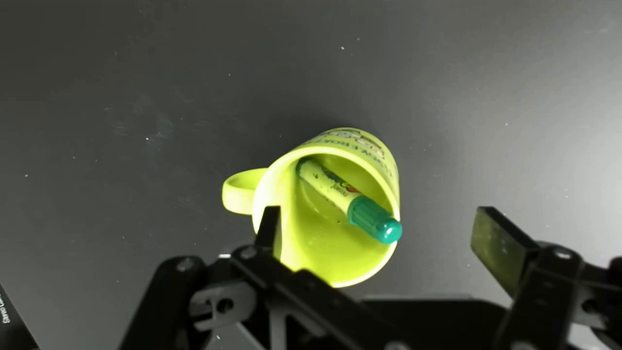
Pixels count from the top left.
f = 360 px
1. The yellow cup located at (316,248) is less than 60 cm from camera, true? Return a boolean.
true
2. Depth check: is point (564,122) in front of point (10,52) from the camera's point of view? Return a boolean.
true
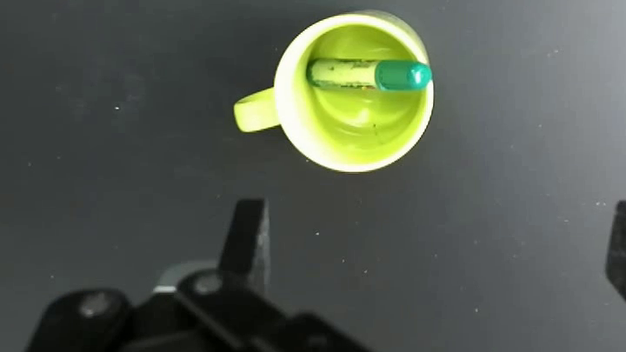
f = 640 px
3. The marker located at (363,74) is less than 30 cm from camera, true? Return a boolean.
false
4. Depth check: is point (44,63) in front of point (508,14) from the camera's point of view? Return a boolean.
false
